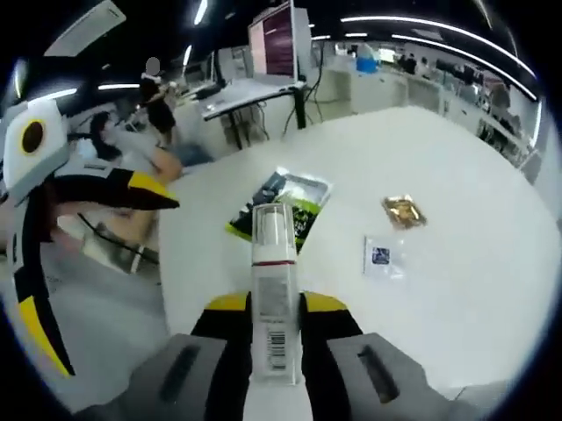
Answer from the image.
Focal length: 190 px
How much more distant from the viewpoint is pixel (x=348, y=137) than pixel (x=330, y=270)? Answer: Roughly 0.226 m farther from the camera.
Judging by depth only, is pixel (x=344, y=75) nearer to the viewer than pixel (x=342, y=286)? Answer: nope
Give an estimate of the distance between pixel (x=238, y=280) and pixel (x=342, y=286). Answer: Somewhere around 0.121 m.
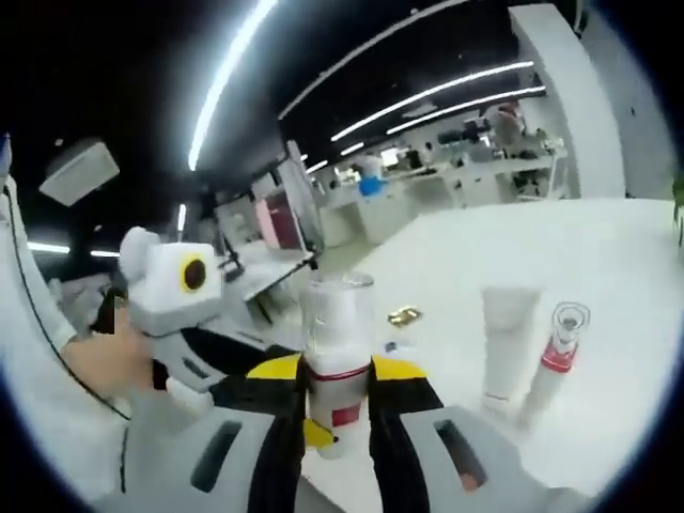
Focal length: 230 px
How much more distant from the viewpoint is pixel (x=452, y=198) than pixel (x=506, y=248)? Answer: Roughly 1.238 m farther from the camera.
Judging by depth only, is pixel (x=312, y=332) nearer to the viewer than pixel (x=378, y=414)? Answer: nope
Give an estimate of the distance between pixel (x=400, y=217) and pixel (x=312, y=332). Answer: Somewhere around 2.831 m.
